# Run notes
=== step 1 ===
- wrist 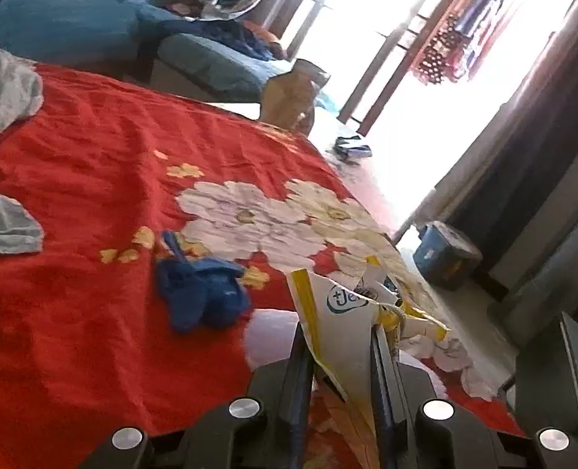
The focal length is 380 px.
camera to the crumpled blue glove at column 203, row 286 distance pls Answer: Approximately 262 mm
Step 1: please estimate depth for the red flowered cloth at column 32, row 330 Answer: Approximately 184 mm
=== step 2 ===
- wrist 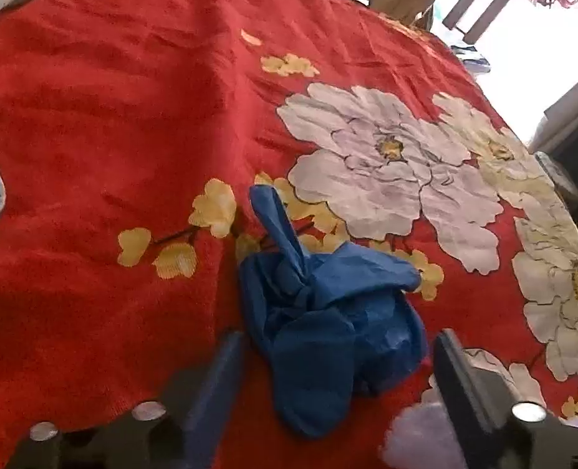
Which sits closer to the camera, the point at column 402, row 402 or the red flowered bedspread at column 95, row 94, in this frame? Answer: The point at column 402, row 402
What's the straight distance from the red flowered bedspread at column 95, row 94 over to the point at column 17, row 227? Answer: Approximately 82 mm
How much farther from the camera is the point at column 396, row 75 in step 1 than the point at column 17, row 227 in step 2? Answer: 2196 mm
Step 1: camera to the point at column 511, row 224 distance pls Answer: Approximately 1891 mm
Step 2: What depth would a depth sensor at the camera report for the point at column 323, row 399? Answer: Approximately 111 mm
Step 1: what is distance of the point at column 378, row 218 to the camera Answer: Approximately 1042 mm
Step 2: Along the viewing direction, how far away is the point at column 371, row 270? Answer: Approximately 131 mm
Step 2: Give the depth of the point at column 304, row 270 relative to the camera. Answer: Approximately 127 mm
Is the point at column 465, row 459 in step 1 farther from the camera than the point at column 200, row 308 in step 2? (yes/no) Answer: No
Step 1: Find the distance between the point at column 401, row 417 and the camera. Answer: Approximately 75 mm
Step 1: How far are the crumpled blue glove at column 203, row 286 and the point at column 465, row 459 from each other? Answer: Approximately 224 mm
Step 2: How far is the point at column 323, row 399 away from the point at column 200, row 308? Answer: Approximately 47 mm
